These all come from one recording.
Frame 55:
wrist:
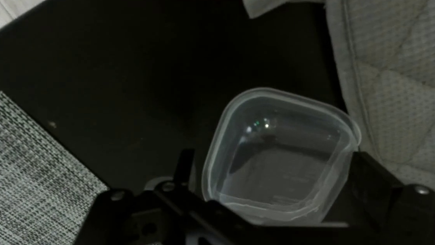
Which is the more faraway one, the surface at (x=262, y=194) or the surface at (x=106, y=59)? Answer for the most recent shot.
The surface at (x=262, y=194)

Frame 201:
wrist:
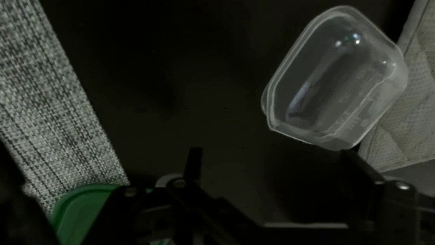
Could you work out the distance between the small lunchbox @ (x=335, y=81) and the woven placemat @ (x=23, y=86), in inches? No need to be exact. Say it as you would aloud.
Seven inches

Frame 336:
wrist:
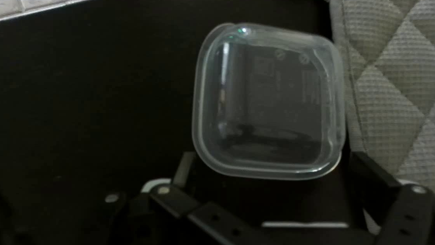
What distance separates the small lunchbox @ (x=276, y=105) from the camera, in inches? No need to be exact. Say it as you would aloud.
Seven inches

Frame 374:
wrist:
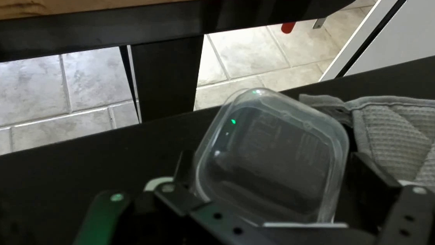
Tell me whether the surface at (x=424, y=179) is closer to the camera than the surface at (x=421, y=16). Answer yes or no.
Yes

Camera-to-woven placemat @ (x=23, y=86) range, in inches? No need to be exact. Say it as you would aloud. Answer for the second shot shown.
Six inches

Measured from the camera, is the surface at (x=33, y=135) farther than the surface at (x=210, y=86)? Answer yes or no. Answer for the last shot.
No

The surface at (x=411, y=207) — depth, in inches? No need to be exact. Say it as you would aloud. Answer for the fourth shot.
Four inches

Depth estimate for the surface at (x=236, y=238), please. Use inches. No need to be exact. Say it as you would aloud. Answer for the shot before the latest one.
Three inches

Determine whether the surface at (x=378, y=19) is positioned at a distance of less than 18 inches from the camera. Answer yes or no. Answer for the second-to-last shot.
Yes

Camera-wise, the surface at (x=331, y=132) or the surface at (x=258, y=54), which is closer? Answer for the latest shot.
The surface at (x=331, y=132)

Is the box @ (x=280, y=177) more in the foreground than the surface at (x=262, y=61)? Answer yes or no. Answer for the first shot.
No

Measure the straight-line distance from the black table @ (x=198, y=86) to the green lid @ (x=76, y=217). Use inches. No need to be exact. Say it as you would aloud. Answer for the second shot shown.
Five inches

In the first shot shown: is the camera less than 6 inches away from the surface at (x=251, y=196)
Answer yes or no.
No

